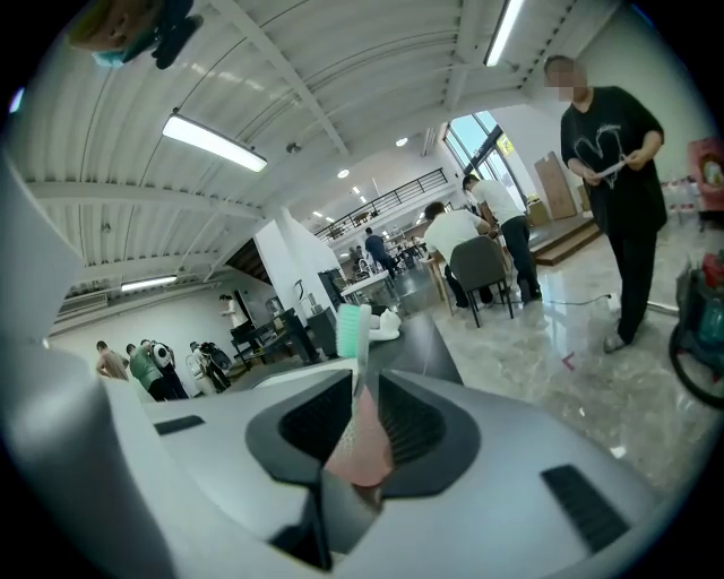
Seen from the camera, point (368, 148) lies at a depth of 2.181m.
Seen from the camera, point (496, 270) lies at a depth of 1.114m.
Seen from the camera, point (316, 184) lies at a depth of 2.452m.
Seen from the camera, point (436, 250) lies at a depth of 1.595m.
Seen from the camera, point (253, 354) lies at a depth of 3.208m.
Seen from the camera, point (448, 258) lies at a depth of 1.421m.
